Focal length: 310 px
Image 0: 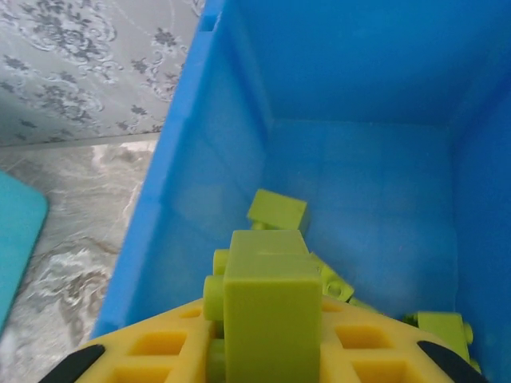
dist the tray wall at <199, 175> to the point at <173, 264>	4.0cm.
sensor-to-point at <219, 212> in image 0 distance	16.1cm.
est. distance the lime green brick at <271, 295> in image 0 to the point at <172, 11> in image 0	18.0cm.
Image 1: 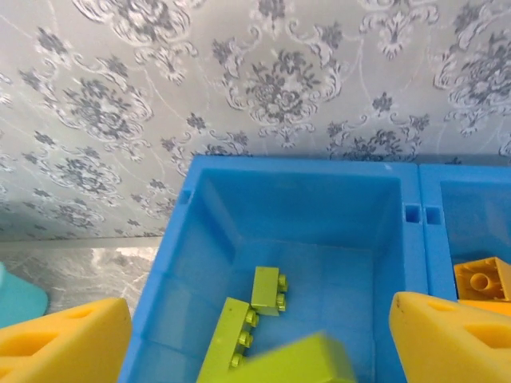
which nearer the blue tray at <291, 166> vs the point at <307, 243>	The blue tray at <291, 166>.
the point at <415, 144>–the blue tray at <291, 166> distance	8.6cm.
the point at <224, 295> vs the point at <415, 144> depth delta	6.4cm.
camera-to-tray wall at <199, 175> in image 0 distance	13.7cm.
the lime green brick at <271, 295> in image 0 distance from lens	5.8cm.
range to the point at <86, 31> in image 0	19.3cm.
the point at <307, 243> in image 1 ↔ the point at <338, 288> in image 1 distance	4.8cm.
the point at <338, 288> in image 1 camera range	26.5cm.
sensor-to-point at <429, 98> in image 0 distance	19.1cm.
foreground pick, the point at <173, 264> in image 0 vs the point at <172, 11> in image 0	The point at <173, 264> in image 0.
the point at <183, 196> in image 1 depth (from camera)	21.4cm.
